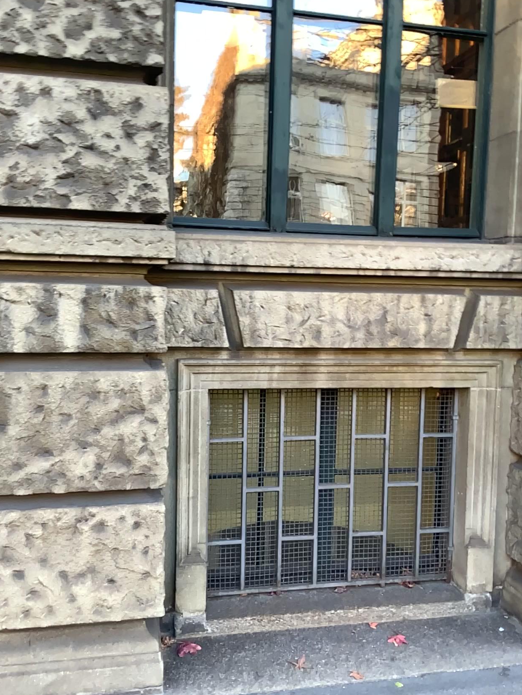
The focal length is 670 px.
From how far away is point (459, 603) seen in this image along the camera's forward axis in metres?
3.20

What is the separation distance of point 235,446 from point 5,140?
1.60 metres

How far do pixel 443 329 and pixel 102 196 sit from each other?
63.6 inches

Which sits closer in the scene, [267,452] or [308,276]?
[308,276]

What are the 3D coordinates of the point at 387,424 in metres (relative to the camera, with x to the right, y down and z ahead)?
(0.61, 0.37, 3.22)

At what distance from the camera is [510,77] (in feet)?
10.3

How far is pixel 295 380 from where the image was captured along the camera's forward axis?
3008 millimetres

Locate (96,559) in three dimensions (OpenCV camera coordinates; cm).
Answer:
(-61, 79, 249)

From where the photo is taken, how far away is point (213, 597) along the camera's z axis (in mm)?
3110

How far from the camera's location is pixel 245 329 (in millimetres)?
2867

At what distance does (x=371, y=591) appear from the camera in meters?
3.24

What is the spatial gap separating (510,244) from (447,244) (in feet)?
1.02

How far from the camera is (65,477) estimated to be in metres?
2.44

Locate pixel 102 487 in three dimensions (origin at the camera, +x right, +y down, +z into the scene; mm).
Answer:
(-582, 516, 2477)

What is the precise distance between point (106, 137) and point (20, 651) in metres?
1.89

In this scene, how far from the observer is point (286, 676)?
2706 millimetres

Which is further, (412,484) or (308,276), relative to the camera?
(412,484)

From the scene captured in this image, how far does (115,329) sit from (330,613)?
1675mm

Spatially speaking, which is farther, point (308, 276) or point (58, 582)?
point (308, 276)

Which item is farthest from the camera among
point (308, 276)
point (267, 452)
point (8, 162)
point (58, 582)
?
point (267, 452)

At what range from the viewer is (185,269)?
2.66 metres

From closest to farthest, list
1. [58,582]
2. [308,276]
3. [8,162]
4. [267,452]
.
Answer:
1. [8,162]
2. [58,582]
3. [308,276]
4. [267,452]

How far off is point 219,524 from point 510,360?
1.56 meters
